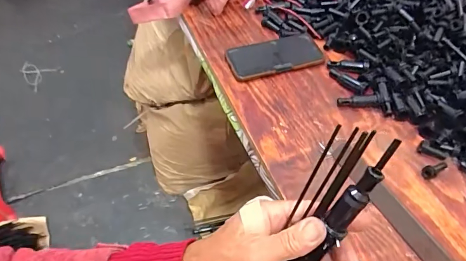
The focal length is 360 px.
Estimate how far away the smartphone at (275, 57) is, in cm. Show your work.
Edges: (229, 66), (319, 47)
True size across the line of sight ~ 15.8 cm
Apparent size = sqrt((319 - 229)**2 + (66 - 47)**2) = 92 px
Distance from the camera = focal length * true size / apparent size = 360 * 15.8 / 92 = 61.8 cm
